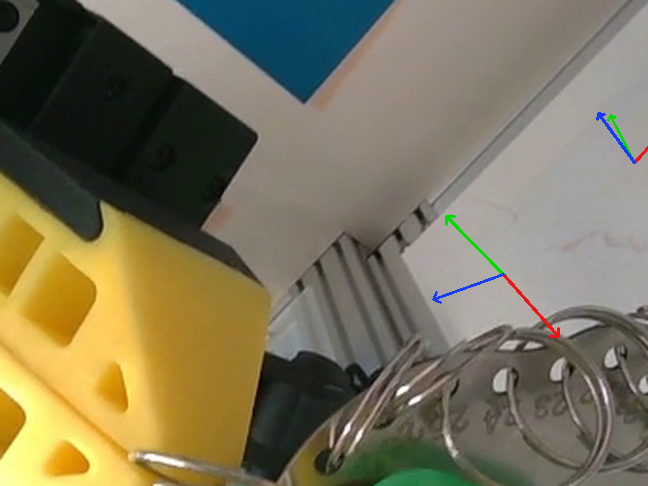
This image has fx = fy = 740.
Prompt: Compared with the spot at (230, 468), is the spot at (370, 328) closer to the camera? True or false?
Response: false

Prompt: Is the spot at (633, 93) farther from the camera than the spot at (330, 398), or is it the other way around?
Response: the spot at (633, 93)

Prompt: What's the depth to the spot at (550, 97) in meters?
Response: 0.665 m

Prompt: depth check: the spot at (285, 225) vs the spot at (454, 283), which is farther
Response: the spot at (285, 225)

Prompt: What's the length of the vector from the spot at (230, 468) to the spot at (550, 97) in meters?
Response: 0.627 m

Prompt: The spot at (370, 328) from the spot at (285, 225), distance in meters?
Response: 0.164 m

